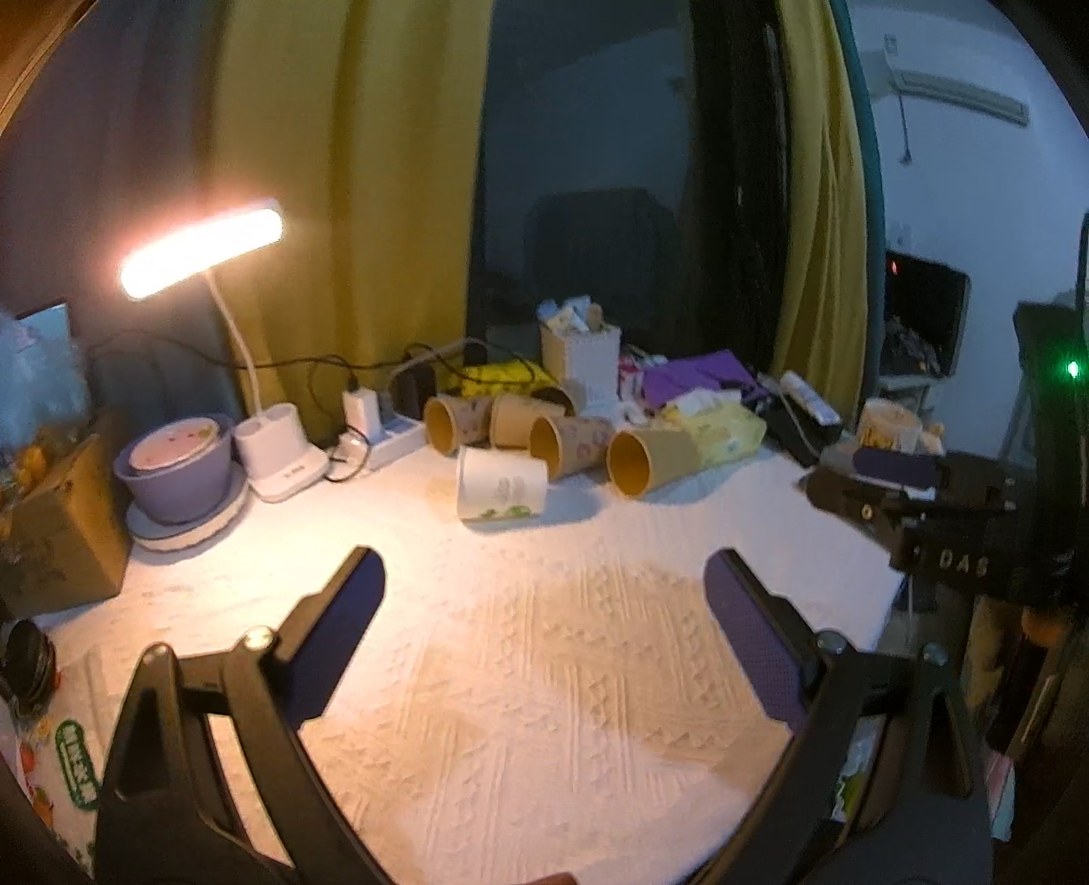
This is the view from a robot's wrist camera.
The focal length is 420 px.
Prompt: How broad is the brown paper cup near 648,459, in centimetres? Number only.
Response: 6.0

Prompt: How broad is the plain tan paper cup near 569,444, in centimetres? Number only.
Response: 6.0

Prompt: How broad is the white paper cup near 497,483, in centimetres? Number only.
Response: 8.2

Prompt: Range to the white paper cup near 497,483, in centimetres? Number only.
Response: 37.0

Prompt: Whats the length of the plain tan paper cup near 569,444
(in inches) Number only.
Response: 3.5

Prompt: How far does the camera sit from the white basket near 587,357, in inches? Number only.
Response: 23.5

